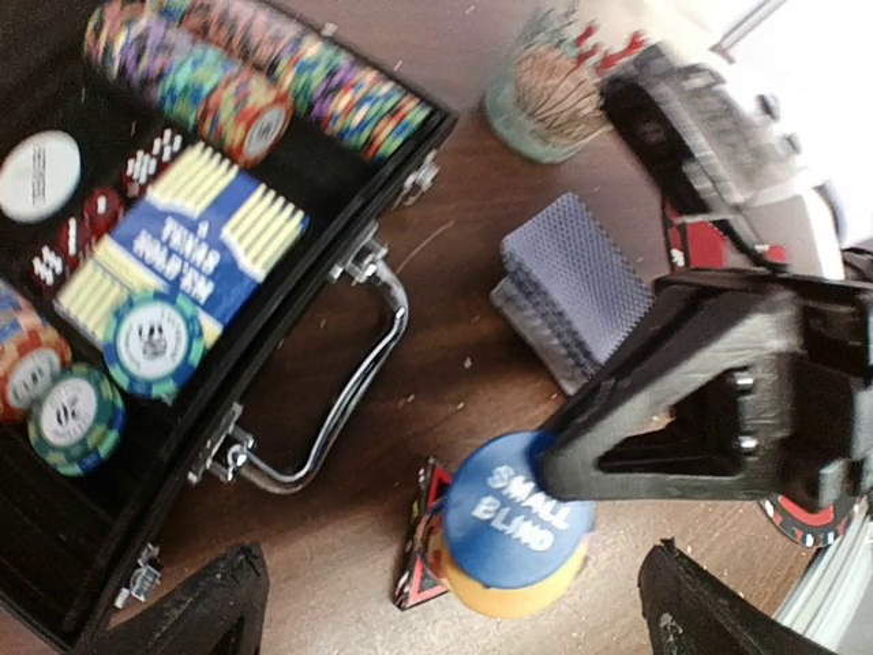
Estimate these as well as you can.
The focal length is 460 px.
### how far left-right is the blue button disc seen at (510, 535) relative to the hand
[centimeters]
1.6 right

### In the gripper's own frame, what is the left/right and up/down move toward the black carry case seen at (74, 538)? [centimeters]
14.2 left and 3.2 down

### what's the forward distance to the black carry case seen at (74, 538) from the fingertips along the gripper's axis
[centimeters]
1.4

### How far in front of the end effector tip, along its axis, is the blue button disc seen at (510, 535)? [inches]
1.0

